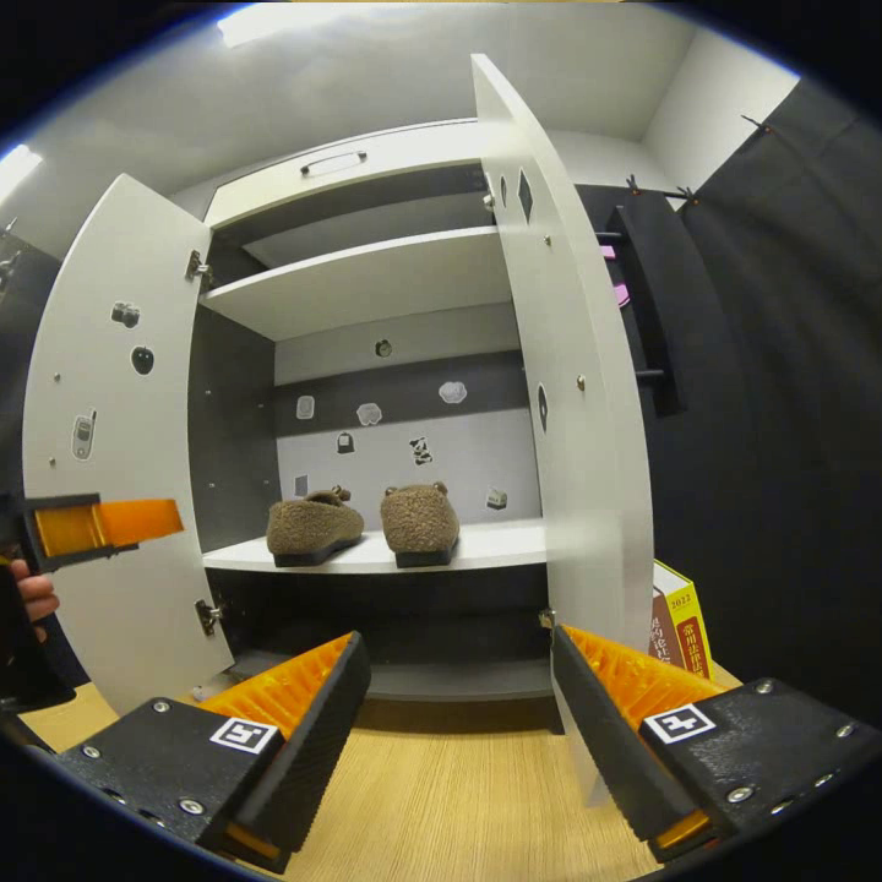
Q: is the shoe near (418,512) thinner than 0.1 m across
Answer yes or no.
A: Yes
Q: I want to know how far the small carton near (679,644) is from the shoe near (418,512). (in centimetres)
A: 40.0 cm
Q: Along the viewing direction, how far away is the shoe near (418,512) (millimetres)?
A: 365 mm
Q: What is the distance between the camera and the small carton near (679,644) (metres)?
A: 0.386 m
